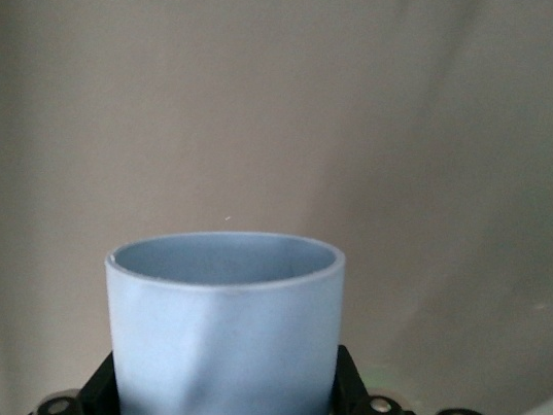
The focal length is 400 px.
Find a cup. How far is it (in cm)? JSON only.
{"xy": [223, 316], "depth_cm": 9.8}
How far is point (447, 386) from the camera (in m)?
0.781
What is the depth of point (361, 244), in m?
0.605
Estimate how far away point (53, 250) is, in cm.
67.0
